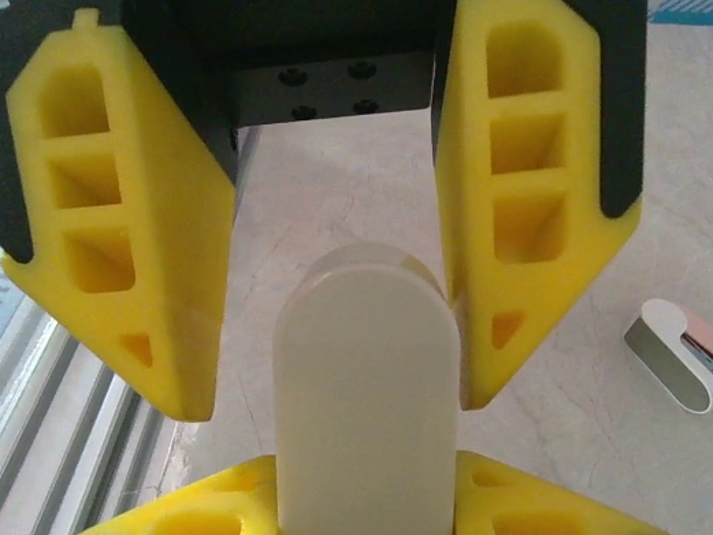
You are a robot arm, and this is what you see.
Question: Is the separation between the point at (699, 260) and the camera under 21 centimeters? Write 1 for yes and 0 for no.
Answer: 0

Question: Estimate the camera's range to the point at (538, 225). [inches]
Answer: 3.4 inches

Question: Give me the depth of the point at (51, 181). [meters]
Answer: 0.081 meters

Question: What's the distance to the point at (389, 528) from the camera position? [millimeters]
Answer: 64 millimeters

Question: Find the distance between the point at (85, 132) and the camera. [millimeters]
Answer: 86 millimeters

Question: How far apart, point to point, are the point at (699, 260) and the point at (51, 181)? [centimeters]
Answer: 41.1 centimeters

